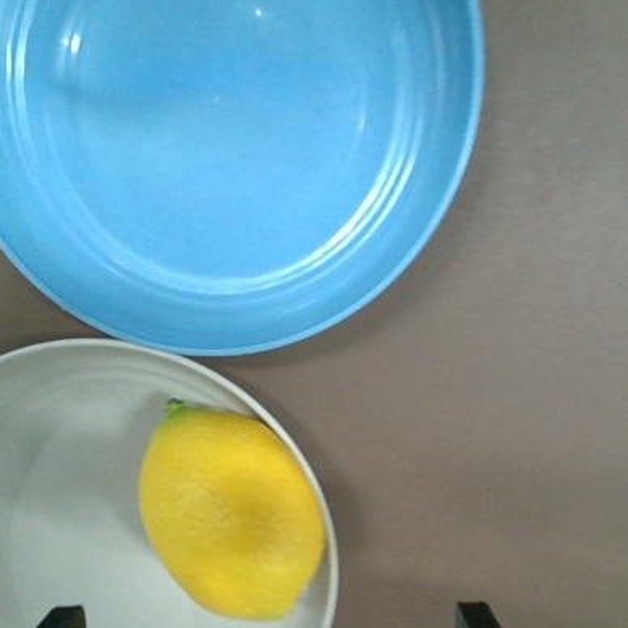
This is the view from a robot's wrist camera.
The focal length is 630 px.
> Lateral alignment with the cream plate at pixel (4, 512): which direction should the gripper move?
Left
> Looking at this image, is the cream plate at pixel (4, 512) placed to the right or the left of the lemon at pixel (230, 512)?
Left
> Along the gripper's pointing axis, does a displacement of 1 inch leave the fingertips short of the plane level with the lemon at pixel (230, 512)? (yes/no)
Yes
